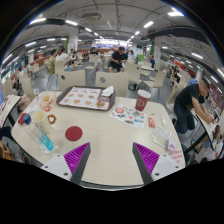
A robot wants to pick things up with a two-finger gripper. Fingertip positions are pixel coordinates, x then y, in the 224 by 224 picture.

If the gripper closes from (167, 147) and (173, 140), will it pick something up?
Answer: No

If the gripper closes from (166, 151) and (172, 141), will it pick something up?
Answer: Yes

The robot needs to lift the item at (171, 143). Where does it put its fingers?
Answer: [[165, 145], [174, 152]]

